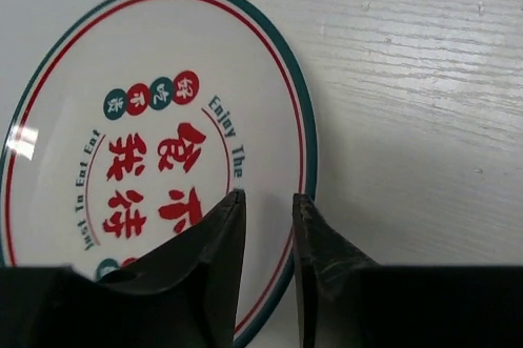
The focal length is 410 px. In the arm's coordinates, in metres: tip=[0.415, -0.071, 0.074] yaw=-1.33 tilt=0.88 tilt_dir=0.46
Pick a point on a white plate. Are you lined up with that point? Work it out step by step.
White plate: pixel (169, 102)
Spot straight below the gripper: (303, 186)
Gap right in the image ≈ -0.078 m
Gap up in the image ≈ 0.044 m
Image right, in the arm's axes = (cos(yaw), sin(yaw)) = (cos(-1.33), sin(-1.33)) = (0.238, -0.971)
Image up, in the arm's axes = (-sin(yaw), cos(yaw)) = (0.971, 0.238)
Move = gap right × image right + gap up × image up = -0.078 × (0.238, -0.971) + 0.044 × (0.971, 0.238) = (0.024, 0.086) m
New position = tip + move = (0.415, -0.071) + (0.024, 0.086) = (0.439, 0.015) m
Distance to move = √(0.024² + 0.086²) = 0.089 m
Lined up (within 0.02 m)? 0.089 ≥ 0.02, so no
